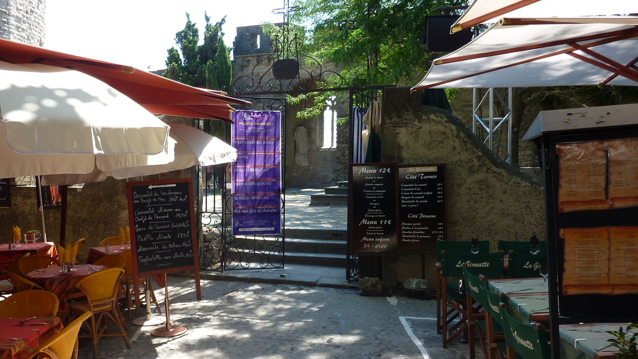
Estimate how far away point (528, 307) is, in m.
3.420
